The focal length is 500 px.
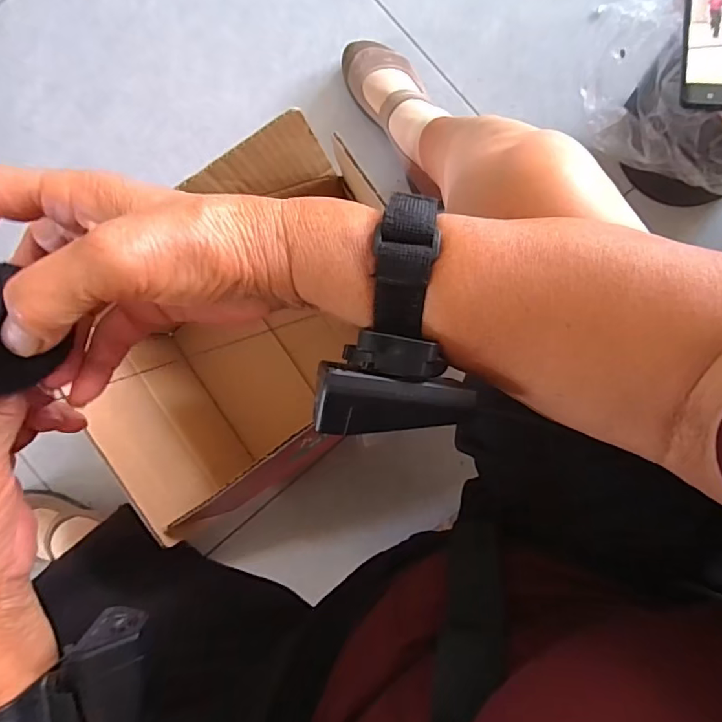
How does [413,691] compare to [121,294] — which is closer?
[121,294]

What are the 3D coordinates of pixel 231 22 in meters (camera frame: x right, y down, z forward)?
(-0.183, -0.487, 0.712)

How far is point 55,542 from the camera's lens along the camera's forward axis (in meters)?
0.68

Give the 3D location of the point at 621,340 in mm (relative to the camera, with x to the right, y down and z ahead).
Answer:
(105, -8, 193)

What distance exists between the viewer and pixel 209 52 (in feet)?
2.34

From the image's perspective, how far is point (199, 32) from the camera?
2.355 feet

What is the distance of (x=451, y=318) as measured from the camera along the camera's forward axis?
20.8cm

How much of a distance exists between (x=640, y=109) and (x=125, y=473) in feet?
2.08

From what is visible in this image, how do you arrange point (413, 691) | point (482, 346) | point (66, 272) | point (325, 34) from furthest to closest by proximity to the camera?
point (325, 34), point (413, 691), point (482, 346), point (66, 272)

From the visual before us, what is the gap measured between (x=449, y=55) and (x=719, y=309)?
0.64m

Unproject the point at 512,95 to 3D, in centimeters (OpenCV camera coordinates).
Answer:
(21.2, -37.1, 66.3)

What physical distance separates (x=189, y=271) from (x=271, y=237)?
0.03 metres

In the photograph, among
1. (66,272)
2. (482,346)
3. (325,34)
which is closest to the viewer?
(66,272)

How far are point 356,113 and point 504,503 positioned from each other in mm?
570

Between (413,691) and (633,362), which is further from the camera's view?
(413,691)

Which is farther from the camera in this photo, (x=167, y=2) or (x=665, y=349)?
(x=167, y=2)

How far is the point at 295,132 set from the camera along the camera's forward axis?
1.524ft

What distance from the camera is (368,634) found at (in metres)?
0.33

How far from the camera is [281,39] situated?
70.4 cm

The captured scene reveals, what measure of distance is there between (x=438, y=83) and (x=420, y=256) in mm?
592

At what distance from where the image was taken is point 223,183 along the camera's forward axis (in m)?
0.48

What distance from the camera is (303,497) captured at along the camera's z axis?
0.74 metres
